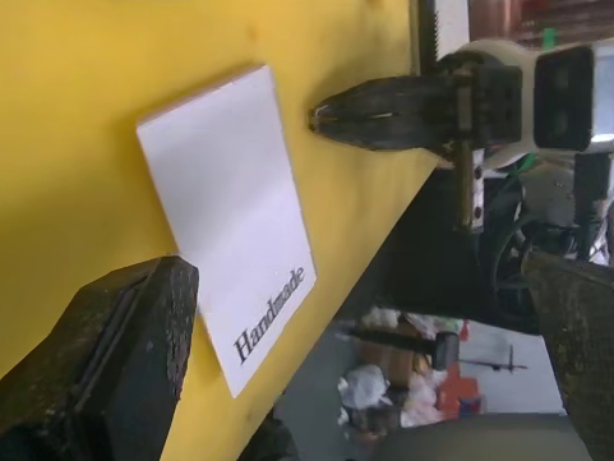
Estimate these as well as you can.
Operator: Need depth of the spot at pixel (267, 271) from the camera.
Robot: 16.8 cm
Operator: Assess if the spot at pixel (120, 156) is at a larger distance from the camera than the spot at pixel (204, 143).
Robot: No
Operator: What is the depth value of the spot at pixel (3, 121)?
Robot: 9.2 cm
